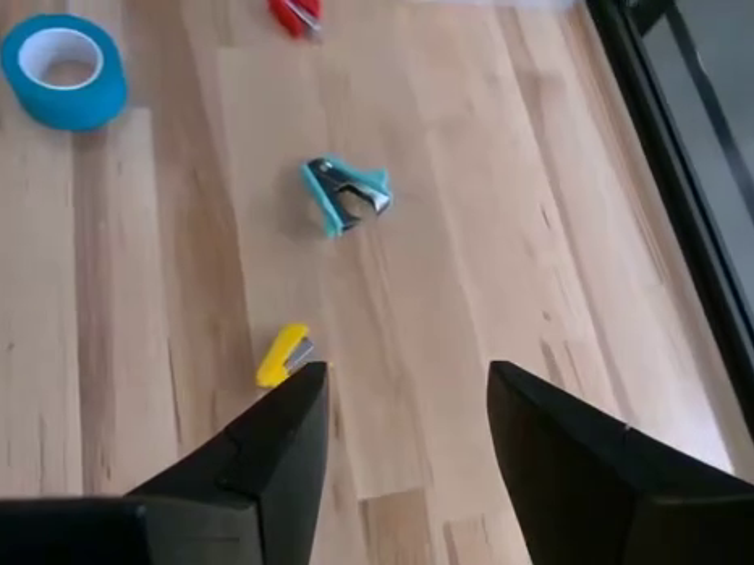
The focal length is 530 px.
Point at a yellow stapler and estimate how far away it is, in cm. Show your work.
Location: (283, 355)
Edge pixels: (266, 388), (305, 324)
Size in the image = √((305 - 266)² + (388 - 324)²) = 75 px
Actual size ≈ 3.9 cm
Distance from the camera = focal length × actual size / size in the image = 530 × 3.9 / 75 = 27.6 cm
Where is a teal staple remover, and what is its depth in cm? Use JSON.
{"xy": [345, 185], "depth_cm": 32.2}
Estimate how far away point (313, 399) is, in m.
0.087
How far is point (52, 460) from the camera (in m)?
0.252
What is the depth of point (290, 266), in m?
0.313
